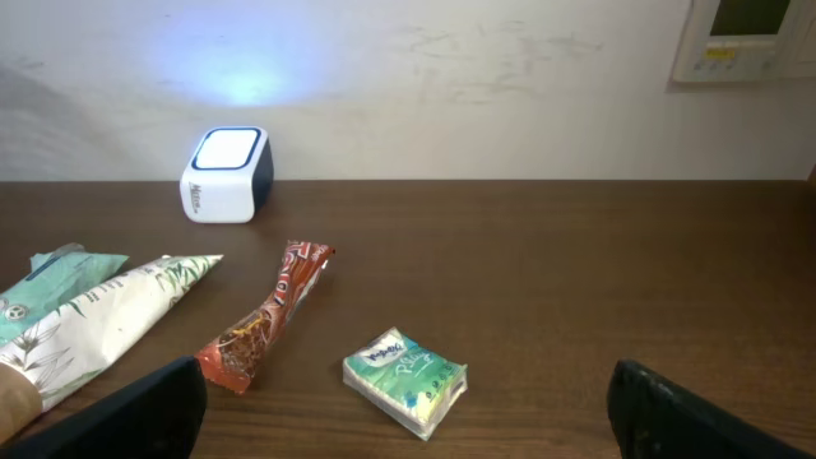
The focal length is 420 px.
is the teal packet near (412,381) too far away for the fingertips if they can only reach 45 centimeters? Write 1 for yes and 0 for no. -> 0
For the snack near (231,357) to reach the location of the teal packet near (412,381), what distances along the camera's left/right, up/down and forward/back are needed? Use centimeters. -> Right: 13.3 centimeters; down: 0.4 centimeters; back: 3.5 centimeters
